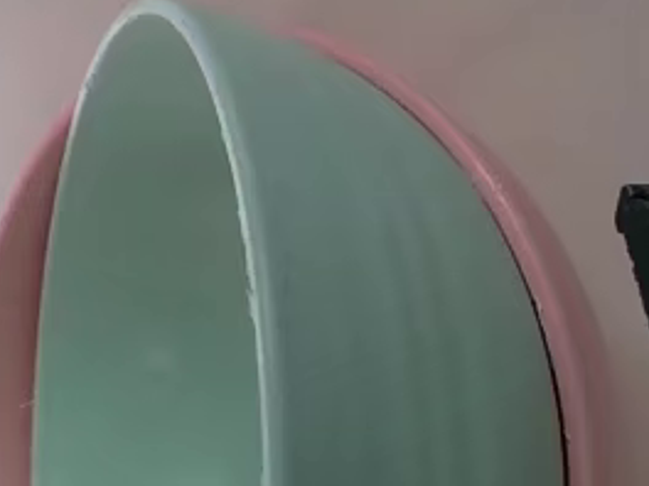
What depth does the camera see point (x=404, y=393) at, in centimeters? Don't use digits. ten centimetres
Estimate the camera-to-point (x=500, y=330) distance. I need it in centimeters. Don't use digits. eleven centimetres
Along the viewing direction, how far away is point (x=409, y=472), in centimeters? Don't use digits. ten centimetres
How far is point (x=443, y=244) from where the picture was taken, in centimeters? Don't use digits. eleven centimetres
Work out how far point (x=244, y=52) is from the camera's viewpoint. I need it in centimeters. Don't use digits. twelve centimetres
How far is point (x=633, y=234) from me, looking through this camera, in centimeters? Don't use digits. ten centimetres
